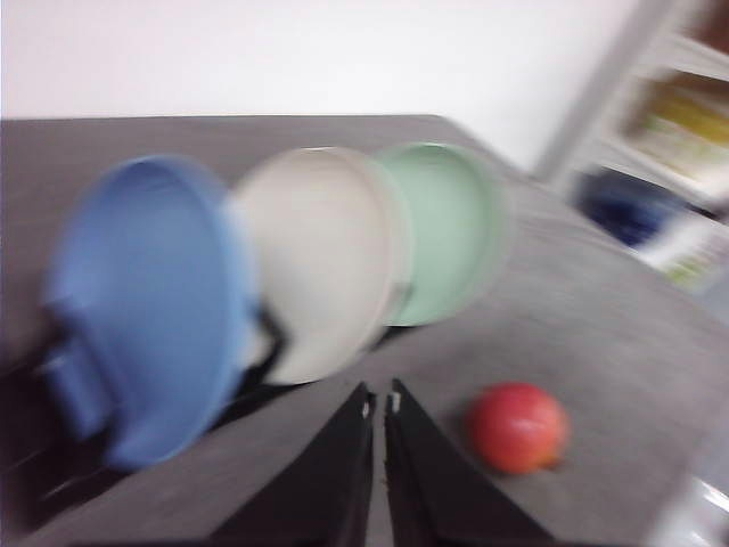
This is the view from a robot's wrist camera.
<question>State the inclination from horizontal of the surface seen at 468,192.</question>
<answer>about 80 degrees</answer>
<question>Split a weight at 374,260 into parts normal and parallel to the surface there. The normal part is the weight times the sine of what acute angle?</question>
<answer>about 20 degrees</answer>
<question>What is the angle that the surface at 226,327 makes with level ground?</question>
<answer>about 77 degrees</answer>
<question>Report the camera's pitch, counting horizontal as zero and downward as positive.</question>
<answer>about 37 degrees</answer>
